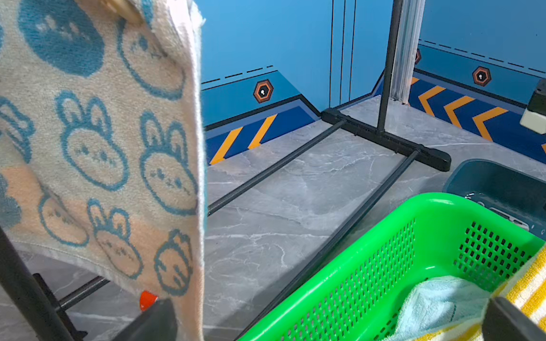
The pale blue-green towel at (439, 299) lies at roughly 36.7 cm from the camera.
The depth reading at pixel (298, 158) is 65.1 cm.
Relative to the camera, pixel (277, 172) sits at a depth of 61.8 cm.
